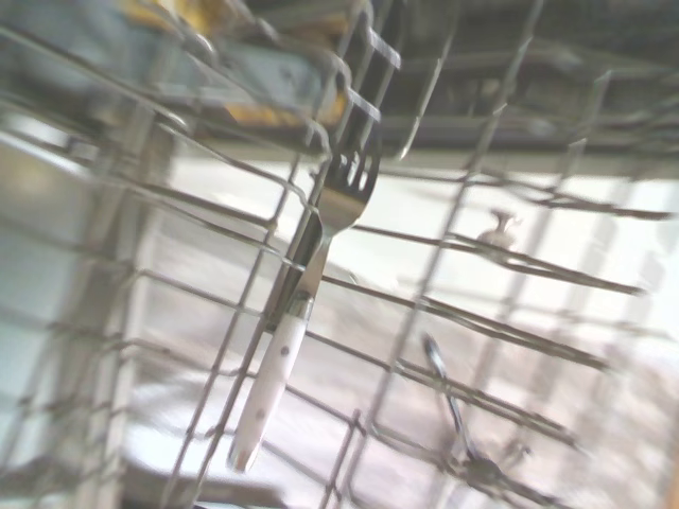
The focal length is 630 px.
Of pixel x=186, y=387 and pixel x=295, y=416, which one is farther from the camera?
pixel x=295, y=416

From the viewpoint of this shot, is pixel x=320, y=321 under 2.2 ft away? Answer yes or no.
No.

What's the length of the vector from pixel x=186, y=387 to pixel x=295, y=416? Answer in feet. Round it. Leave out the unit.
1

